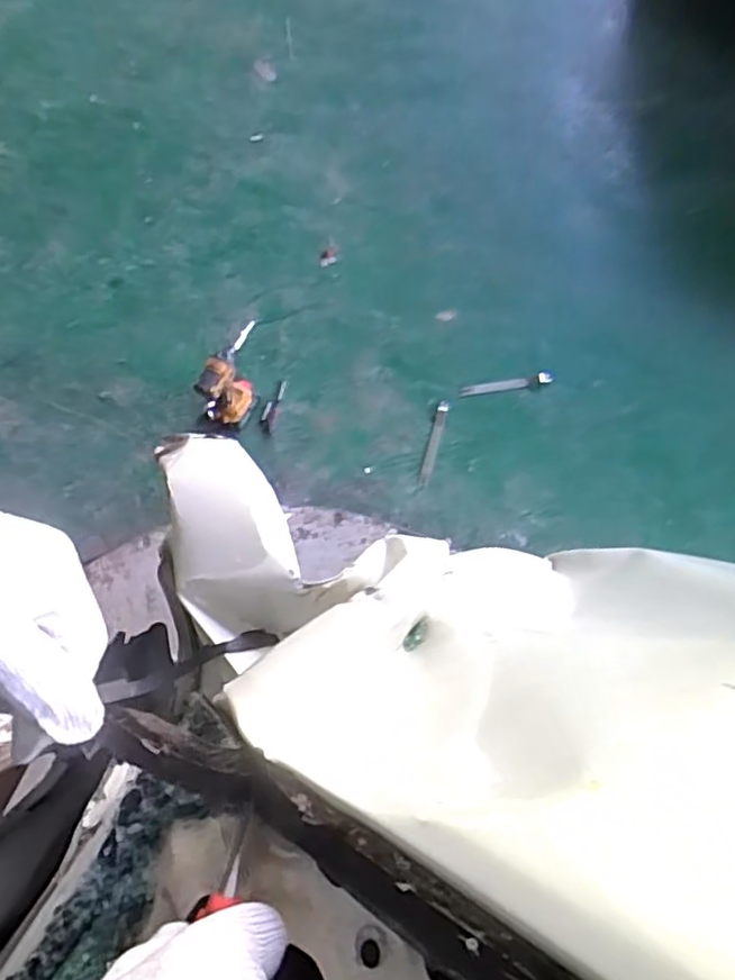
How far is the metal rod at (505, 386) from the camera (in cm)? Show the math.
Edge pixels: (458, 396), (552, 378)
True span across the view ~ 24.5 cm
Span in pixels = sqrt((552 - 458)**2 + (396 - 378)**2) = 96 px
Focal length ~ 720 px
Distance from the camera = focal length * true span / span in pixels = 720 * 24.5 / 96 = 183.8 cm
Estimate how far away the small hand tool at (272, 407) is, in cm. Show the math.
Edge pixels: (281, 380), (263, 433)
True span across the view ~ 14.3 cm
Span in pixels = sqrt((281 - 263)**2 + (433 - 380)**2) = 56 px
Distance from the camera = focal length * true span / span in pixels = 720 * 14.3 / 56 = 183.9 cm
